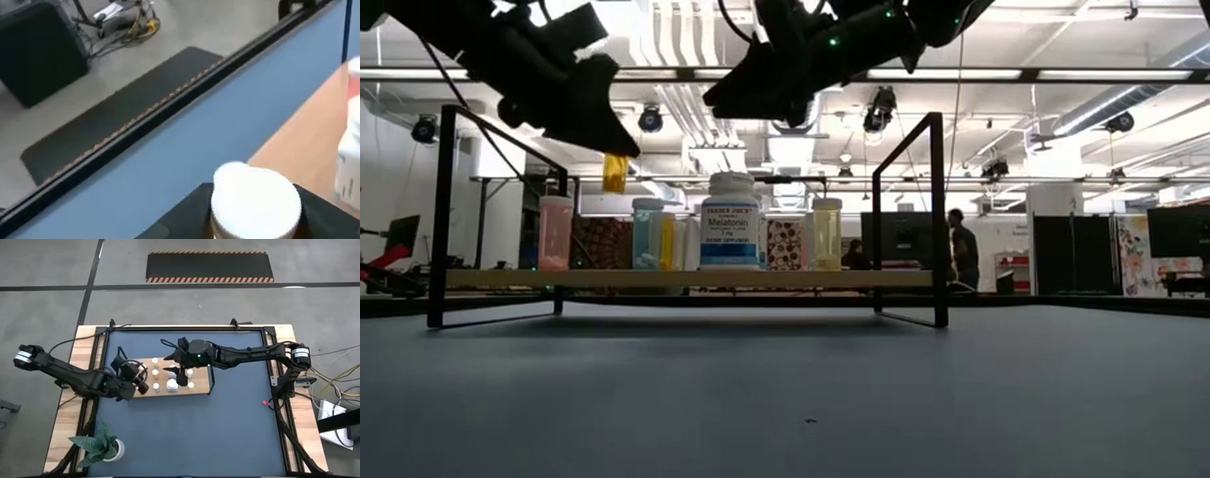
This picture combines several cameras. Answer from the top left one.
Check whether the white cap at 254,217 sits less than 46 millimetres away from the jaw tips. yes
